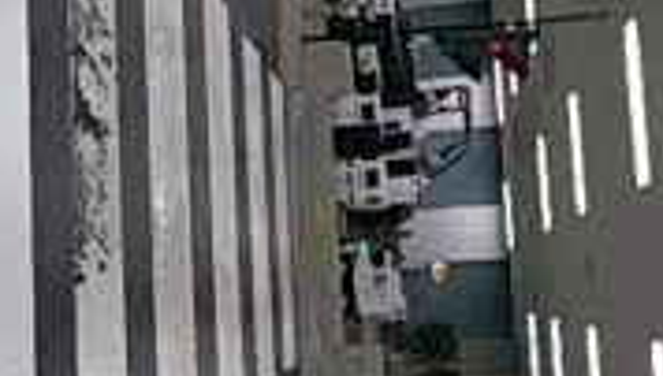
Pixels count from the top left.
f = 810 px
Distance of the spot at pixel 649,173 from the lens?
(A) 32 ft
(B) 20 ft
(B)
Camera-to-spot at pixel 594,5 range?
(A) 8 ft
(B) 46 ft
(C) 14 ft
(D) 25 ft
(D)
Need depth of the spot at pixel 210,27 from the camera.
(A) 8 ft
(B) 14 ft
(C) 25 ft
(B)
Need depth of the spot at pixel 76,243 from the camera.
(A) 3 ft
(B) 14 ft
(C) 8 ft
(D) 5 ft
(C)
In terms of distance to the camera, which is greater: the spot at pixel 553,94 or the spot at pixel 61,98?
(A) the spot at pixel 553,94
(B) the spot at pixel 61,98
(A)
